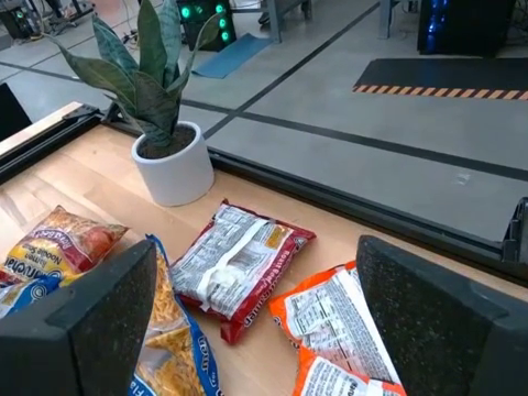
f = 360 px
### If a laser pointer held at the orange packet located at (x=334, y=320) put its dot on the red-and-silver packet located at (x=235, y=264), in which direction across the image was it shining, left or right?
left

### In the camera image, is it false that the orange packet located at (x=334, y=320) isn't on the red-and-silver packet located at (x=235, y=264)'s left?
no

